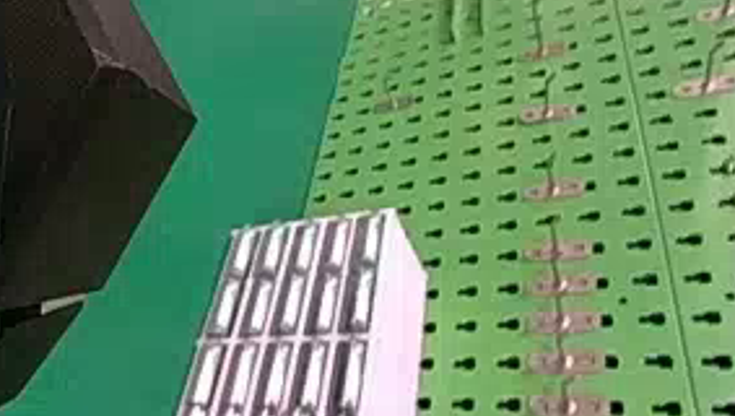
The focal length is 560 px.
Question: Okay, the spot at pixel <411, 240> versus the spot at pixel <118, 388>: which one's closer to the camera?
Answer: The nearer one is the spot at pixel <118, 388>.

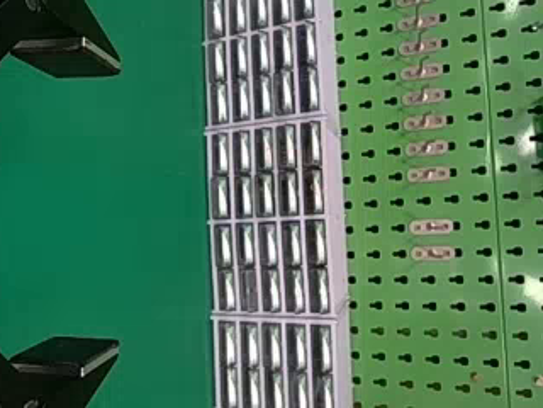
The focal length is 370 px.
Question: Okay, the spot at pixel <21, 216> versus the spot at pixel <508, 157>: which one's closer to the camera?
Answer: The nearer one is the spot at pixel <21, 216>.

